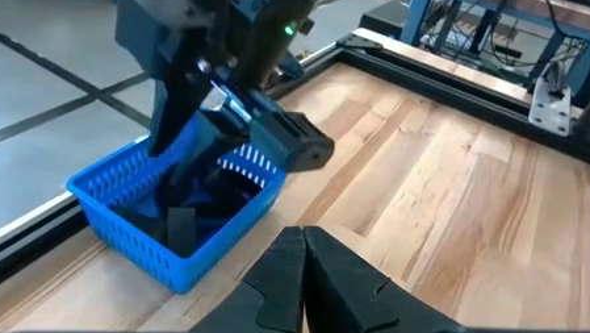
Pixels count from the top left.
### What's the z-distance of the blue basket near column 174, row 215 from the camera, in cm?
30.6 cm

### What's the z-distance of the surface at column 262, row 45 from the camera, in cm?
25.5 cm

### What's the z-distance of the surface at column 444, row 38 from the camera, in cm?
257.1 cm

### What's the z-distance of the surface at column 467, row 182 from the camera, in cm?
48.6 cm

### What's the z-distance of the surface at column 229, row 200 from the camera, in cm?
35.3 cm

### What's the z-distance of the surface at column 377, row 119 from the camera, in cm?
56.0 cm

